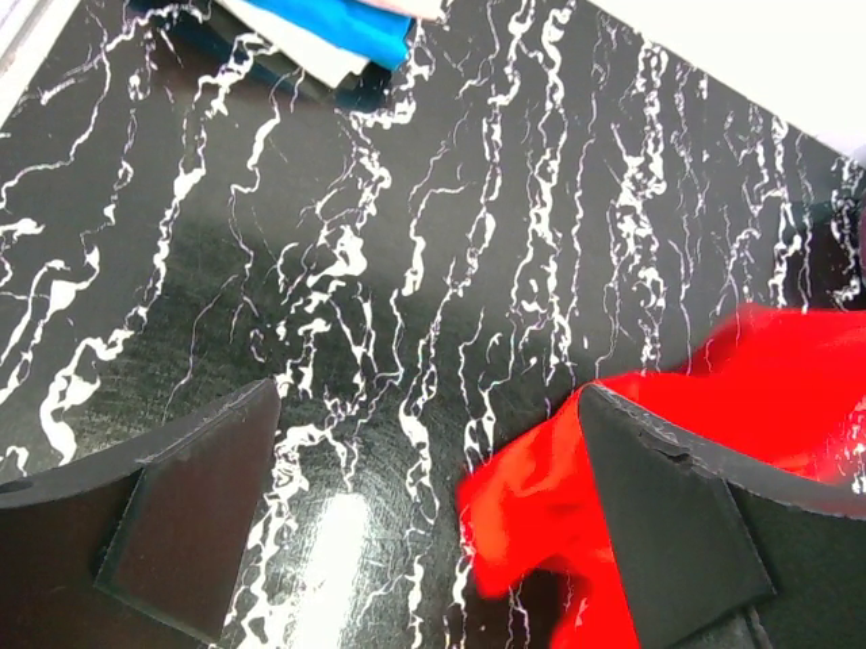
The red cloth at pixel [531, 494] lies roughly 25.8 centimetres from the fingertips.
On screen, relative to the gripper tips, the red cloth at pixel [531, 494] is lower.
